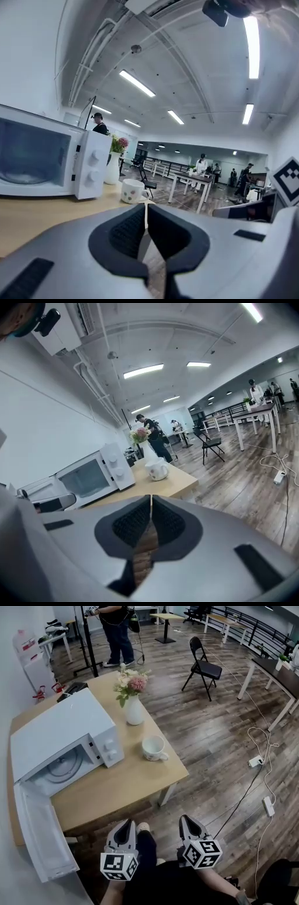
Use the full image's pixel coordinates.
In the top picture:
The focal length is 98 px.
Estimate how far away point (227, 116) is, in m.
3.53
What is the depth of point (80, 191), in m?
0.29
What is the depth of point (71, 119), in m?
4.06
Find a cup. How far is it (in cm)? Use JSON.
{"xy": [131, 190], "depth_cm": 39.1}
